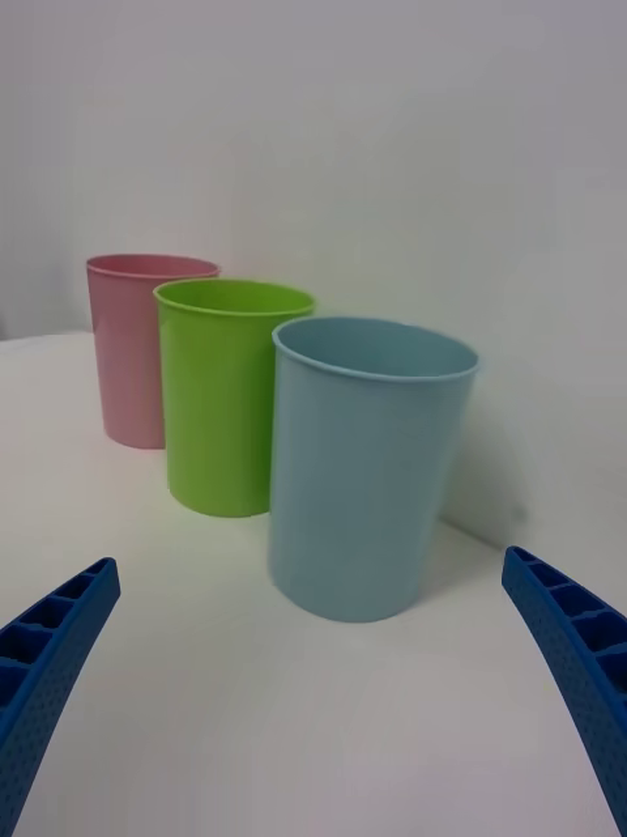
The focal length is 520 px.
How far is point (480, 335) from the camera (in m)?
0.49
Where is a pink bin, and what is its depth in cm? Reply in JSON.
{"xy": [124, 321], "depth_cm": 58.5}
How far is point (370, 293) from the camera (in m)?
0.56
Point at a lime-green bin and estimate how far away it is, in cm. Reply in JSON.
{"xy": [216, 353], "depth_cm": 46.6}
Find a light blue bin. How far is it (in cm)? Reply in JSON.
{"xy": [365, 440], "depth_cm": 35.6}
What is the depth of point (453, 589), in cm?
47.8
